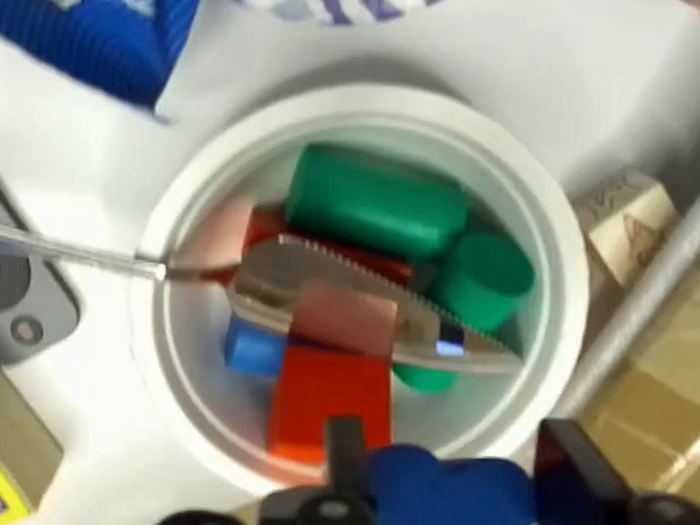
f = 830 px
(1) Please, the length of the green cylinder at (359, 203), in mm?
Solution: 60 millimeters
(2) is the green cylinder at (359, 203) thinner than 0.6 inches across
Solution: nope
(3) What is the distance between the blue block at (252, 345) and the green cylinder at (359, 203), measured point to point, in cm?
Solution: 6.5 centimeters
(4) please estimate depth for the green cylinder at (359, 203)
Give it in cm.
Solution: 28.6 centimeters
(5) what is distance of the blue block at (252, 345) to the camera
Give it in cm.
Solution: 30.8 centimeters
